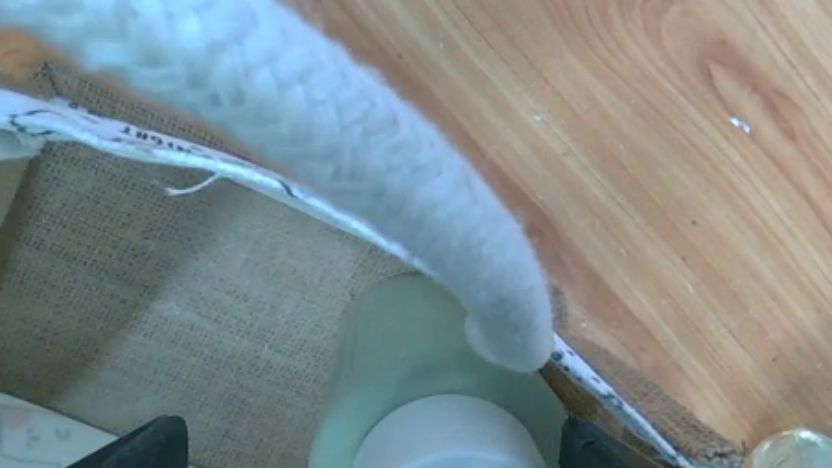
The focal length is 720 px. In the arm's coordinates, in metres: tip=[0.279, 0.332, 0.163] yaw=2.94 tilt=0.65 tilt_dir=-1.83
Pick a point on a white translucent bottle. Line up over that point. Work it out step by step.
White translucent bottle: pixel (433, 461)
Going straight down, the gripper lands at: (370, 436)
Gap right in the picture ≈ 0.012 m
Gap up in the picture ≈ 0.000 m
Picture right, in the arm's axes = (cos(yaw), sin(yaw)) = (cos(2.94), sin(2.94)) = (-0.980, 0.200)
Picture up, in the arm's axes = (-sin(yaw), cos(yaw)) = (-0.200, -0.980)
Move = gap right × picture right + gap up × picture up = 0.012 × (-0.980, 0.200) + 0.000 × (-0.200, -0.980) = (-0.012, 0.002) m
Target = tip + move = (0.279, 0.332) + (-0.012, 0.002) = (0.267, 0.334) m
Length of the move = √((-0.012)² + 0.002²) = 0.012 m
Lined up before moving (within 0.02 m)? 0.012 < 0.02, so yes
